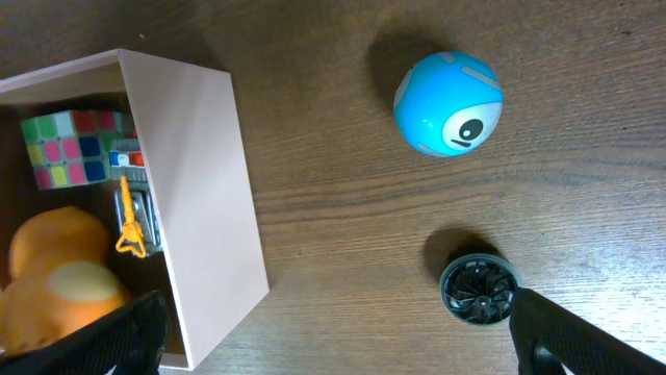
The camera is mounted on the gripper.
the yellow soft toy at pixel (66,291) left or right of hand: Left.
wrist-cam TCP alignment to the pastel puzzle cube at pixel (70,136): 20 cm to the left / 0 cm up.
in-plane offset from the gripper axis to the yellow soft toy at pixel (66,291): 17 cm to the left / 8 cm down.
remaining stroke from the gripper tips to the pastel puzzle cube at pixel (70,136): 17 cm.
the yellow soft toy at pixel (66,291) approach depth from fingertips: 10 cm.
